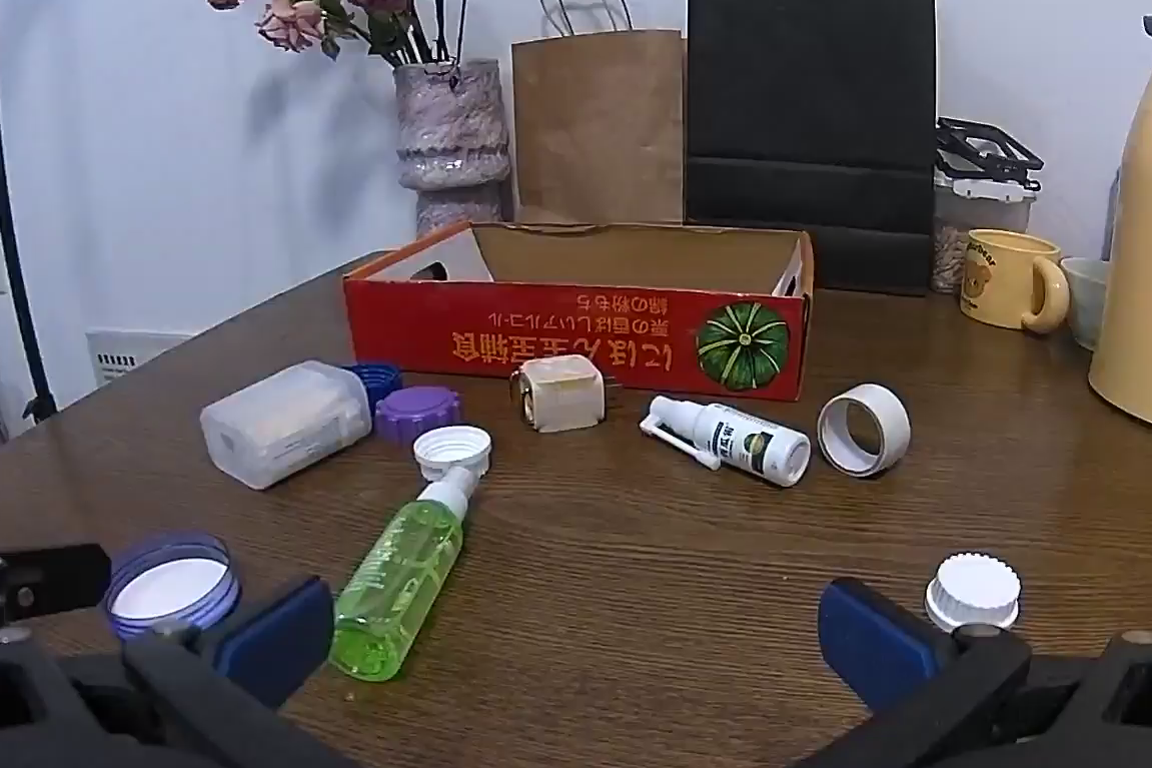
**Question:** If this scene were split into depth-ordered layers for compositing, would the layer for the small white bottle at pixel (713,432) sit below the layer for the green bottle at pixel (395,585)?
**Answer:** yes

**Question:** Held up as a printed transparency and seen from its printed side, which side of the green bottle at pixel (395,585) would the small white bottle at pixel (713,432) be on, left or right?
**Answer:** right

**Question:** Suppose the image is mirrored top-to-bottom; is the green bottle at pixel (395,585) then positioned higher in it than the small white bottle at pixel (713,432)?
**Answer:** yes

**Question:** At a constant speed, which of the green bottle at pixel (395,585) or the small white bottle at pixel (713,432) would the camera reach sooner if heading straight for it?
**Answer:** the green bottle

**Question:** Which side of the small white bottle at pixel (713,432) needs a block so the green bottle at pixel (395,585) can't slide sideways into it, right or left, from the camera's view?
**Answer:** left

